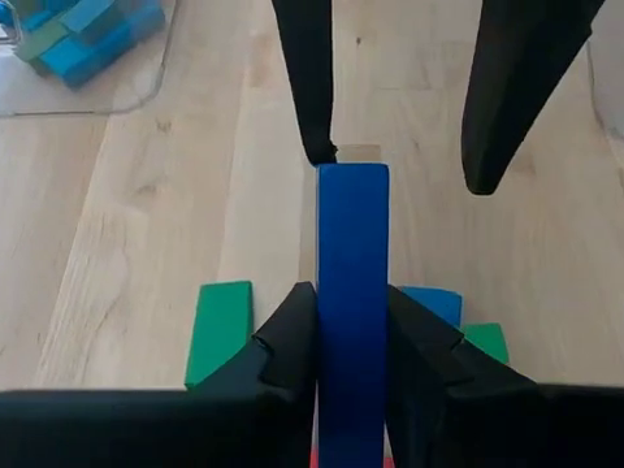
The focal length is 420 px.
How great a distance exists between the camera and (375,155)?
0.268 m

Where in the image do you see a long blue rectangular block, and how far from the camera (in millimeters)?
[350,299], 87 millimeters

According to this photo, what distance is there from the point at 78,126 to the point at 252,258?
0.544 feet

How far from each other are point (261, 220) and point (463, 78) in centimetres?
17.0

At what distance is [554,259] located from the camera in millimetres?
233

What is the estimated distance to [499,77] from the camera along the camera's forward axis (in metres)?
0.090

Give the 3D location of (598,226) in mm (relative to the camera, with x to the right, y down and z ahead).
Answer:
(161, -4, 239)

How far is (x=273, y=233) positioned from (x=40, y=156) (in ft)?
0.574

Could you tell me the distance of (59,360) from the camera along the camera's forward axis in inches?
8.78

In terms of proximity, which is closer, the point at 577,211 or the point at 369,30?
the point at 577,211

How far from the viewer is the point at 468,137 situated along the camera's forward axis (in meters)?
0.101

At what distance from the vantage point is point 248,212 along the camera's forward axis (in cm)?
25.5

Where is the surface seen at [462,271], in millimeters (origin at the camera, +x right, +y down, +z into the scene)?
(82, 20, 233)

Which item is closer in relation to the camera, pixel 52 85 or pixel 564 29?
pixel 564 29

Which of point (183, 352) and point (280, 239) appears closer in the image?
point (183, 352)

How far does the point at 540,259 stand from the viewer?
23.3 cm

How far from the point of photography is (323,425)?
8.8 cm

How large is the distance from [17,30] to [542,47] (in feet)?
1.176
